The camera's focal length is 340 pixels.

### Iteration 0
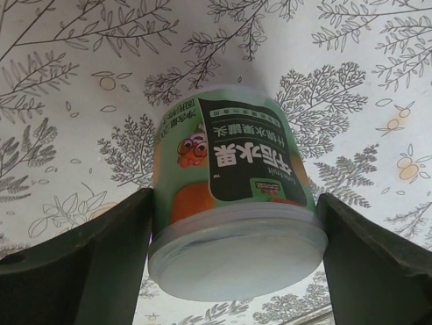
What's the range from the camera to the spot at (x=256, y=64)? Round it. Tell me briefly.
Its depth is about 17 cm.

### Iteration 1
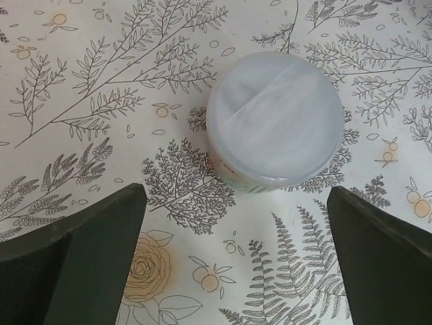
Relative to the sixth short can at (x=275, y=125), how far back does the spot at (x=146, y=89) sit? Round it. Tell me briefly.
7 cm, approximately.
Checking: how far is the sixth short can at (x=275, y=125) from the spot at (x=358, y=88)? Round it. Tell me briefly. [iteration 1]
Best guess: 12 cm.
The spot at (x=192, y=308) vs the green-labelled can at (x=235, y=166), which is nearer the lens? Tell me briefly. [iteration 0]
The green-labelled can at (x=235, y=166), by the look of it.
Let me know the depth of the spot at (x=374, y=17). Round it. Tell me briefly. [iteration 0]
The depth is 16 cm.
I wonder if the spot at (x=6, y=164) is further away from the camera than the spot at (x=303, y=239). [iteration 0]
Yes.
